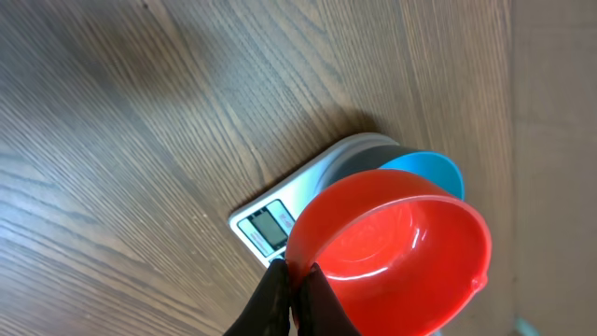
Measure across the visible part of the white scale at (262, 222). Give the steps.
Physical size ≈ 19.1 cm
Opposite edges: (246, 246), (369, 134)
Size in pixels = √((369 − 246)² + (246 − 134)²) = 166 px
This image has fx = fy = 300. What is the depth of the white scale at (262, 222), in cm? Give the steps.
Depth = focal length × physical size / size in pixels = 300 × 19.1 / 166 = 34.5 cm
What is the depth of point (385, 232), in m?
0.123
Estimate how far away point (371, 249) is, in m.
0.126
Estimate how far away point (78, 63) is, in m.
0.232
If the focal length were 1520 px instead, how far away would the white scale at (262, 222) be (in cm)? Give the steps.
Depth = focal length × physical size / size in pixels = 1520 × 19.1 / 166 = 174.9 cm
